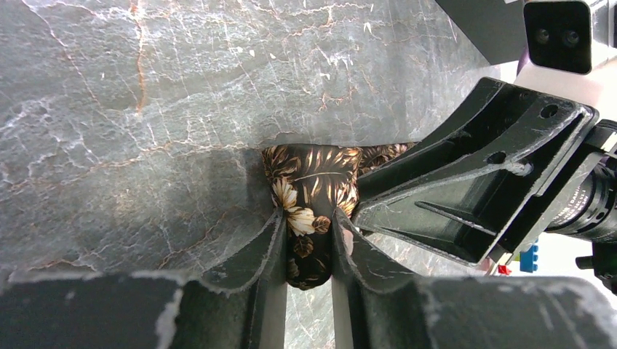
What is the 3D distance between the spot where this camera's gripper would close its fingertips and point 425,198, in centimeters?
6.8

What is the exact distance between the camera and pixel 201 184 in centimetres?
13.1

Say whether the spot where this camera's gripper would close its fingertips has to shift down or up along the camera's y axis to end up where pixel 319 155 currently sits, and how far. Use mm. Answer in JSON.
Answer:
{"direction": "up", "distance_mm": 26}

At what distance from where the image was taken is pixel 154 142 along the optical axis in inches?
4.57

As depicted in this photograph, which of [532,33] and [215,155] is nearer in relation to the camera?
[215,155]

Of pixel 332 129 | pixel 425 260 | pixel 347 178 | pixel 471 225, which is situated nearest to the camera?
pixel 347 178

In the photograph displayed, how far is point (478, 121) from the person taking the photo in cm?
19.2

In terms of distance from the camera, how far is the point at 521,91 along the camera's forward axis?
0.186m

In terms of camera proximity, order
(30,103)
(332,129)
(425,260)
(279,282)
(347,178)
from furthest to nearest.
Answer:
(425,260) → (332,129) → (347,178) → (30,103) → (279,282)

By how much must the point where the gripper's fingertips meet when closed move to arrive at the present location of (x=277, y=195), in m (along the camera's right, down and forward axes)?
(-0.012, -0.010, -0.023)

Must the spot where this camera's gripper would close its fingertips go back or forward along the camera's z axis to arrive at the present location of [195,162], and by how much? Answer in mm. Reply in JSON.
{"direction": "back", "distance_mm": 21}

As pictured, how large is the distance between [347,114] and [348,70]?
0.100ft

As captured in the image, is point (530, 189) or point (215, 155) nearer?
point (215, 155)

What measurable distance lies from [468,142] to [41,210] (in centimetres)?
20.7

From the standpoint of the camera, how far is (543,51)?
0.193 meters

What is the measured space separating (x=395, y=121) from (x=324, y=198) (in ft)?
0.570

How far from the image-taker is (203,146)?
13.1 centimetres

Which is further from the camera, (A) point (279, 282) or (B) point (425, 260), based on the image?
(B) point (425, 260)

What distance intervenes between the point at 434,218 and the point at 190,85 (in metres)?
0.144

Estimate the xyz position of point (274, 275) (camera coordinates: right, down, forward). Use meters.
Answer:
(-0.009, 0.023, 0.074)

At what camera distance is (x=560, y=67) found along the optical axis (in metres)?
0.188

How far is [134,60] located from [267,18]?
0.241ft

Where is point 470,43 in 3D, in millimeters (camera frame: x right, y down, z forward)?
(239, -202, 476)

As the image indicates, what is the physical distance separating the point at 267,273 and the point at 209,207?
0.217 feet

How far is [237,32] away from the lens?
0.145 metres

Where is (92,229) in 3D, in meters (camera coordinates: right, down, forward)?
(-0.071, 0.017, 0.101)

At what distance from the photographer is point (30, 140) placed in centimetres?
8.9
